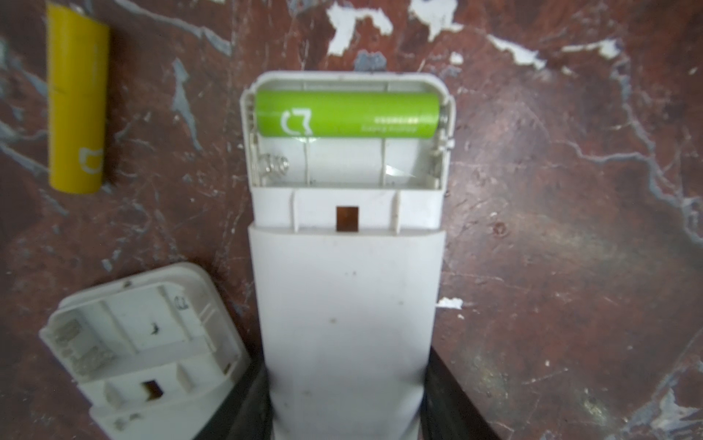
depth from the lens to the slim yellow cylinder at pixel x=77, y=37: 5.8 centimeters
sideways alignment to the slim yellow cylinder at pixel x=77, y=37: Left: 6.4 centimeters
